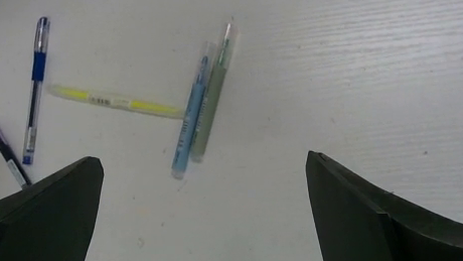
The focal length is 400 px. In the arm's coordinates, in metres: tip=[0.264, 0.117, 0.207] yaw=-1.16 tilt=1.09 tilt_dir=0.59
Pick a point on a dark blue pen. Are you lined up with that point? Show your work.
Dark blue pen: at (44, 23)
Going straight down, the gripper lands at: (287, 175)
Gap right in the picture ≈ -0.236 m
Gap up in the picture ≈ 0.157 m
Picture right, in the arm's axes = (cos(yaw), sin(yaw)) = (cos(-1.16), sin(-1.16)) = (0.399, -0.917)
Picture up, in the arm's axes = (-sin(yaw), cos(yaw)) = (0.917, 0.399)
Move = gap right × picture right + gap up × picture up = -0.236 × (0.399, -0.917) + 0.157 × (0.917, 0.399) = (0.050, 0.279) m
Goal = tip + move = (0.264, 0.117) + (0.050, 0.279) = (0.314, 0.396) m
Length of the move = √(0.050² + 0.279²) = 0.283 m
Lined up (within 0.02 m)? 0.283 ≥ 0.02, so no
